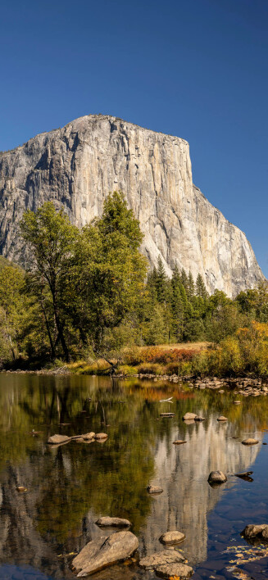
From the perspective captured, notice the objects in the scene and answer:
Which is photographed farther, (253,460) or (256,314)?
(256,314)

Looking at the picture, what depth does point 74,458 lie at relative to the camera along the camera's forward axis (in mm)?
11085

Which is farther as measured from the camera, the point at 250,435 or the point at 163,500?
the point at 250,435

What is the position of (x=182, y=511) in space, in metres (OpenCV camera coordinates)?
(0.86, 3.97, 7.58)

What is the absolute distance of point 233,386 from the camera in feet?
92.4

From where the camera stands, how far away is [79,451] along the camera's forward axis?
11770mm

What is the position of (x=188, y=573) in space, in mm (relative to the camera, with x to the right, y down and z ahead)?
(717, 3755, 5586)

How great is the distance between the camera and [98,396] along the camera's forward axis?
935 inches

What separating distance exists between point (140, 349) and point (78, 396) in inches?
728

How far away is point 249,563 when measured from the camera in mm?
5852

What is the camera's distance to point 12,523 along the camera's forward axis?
7.05 metres

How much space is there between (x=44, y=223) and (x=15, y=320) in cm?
2261

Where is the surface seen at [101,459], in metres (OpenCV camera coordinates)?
(-0.85, 4.38, 10.96)

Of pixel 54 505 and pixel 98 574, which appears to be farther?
pixel 54 505

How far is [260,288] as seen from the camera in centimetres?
2302

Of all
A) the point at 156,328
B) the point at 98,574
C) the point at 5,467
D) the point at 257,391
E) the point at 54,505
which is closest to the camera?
the point at 98,574

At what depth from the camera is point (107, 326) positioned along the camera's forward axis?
41279 millimetres

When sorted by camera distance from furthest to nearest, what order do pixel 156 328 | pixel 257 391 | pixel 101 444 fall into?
pixel 156 328, pixel 257 391, pixel 101 444

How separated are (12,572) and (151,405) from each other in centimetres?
1472

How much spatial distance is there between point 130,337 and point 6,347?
21.0m

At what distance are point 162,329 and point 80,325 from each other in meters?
19.6

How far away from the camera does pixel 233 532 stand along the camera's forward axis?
683cm

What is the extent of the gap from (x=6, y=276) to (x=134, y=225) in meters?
31.6
